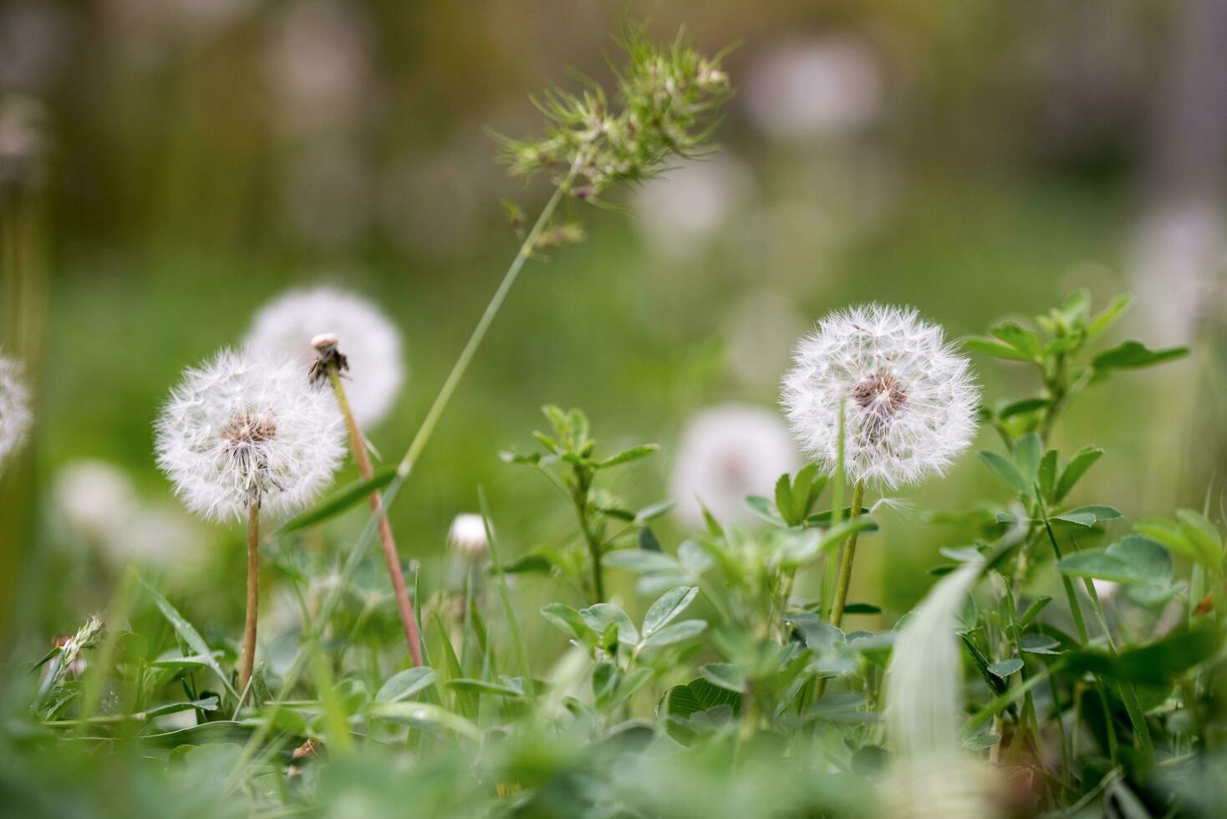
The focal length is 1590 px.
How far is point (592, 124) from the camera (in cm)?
36.7
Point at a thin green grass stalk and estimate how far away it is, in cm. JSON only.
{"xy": [834, 519], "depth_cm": 31.4}
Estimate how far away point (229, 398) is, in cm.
34.8
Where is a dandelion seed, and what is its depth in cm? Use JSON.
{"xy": [880, 395], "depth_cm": 33.4}
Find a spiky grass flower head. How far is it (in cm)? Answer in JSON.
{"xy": [627, 119], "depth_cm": 36.3}
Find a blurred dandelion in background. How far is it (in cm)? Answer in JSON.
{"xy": [353, 341], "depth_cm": 46.5}
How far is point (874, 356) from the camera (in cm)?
33.9
